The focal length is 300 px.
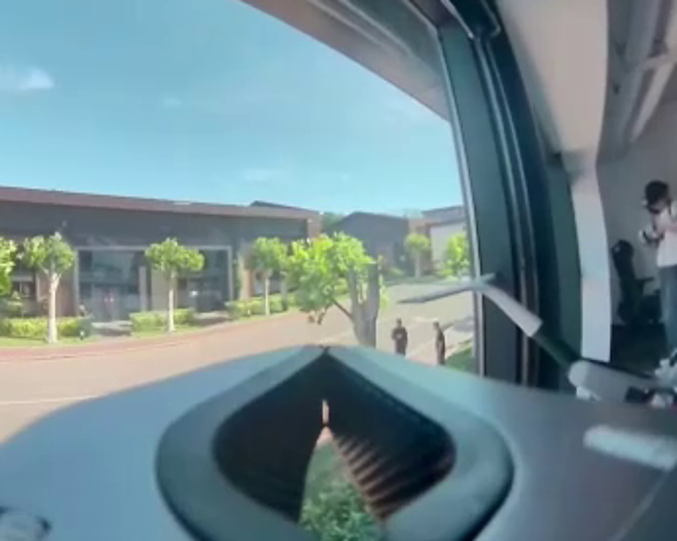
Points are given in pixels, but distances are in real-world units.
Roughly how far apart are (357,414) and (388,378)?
1.9cm

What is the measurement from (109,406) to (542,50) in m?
0.966

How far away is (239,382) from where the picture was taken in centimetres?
8.3

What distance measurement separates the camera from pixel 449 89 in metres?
0.465

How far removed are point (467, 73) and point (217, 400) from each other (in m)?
0.585

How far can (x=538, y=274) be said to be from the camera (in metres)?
0.444

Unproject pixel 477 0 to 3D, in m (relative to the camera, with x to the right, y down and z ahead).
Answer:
(0.218, -0.383, 0.307)

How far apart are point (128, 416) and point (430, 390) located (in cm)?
7.8

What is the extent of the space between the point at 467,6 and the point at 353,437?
519mm

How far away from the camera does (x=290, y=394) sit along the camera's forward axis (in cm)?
9.2

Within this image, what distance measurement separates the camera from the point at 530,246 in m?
0.441

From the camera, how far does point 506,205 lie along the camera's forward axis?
1.452ft

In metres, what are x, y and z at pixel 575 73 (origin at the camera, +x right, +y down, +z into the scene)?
(0.737, -0.547, 0.644)

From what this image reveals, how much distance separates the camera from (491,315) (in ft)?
1.630

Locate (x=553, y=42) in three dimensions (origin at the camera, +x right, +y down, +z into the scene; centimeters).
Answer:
(56.0, -53.4, 51.8)

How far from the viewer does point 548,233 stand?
0.436 meters

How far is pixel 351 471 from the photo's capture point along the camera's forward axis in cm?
11.0
